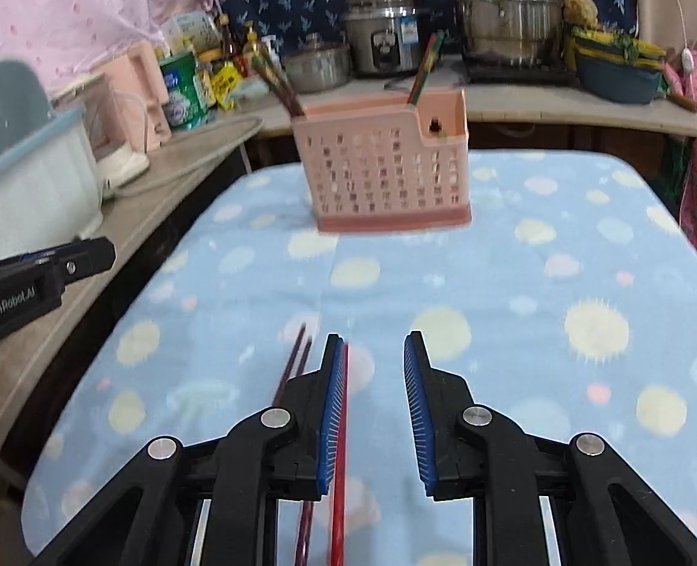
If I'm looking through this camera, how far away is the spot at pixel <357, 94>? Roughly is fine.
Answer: 0.82 m
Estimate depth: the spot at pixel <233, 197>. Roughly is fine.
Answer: 0.58 m
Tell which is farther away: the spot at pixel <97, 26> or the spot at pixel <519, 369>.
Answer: the spot at pixel <97, 26>
